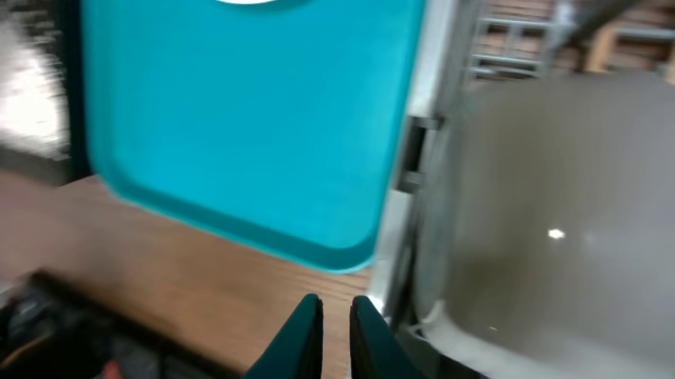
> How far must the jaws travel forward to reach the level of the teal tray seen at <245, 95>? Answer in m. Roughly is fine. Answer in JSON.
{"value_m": 0.20}
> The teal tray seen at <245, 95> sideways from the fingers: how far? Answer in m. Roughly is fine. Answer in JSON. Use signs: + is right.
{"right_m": -0.07}
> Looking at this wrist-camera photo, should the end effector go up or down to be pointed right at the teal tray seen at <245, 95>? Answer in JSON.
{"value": "up"}
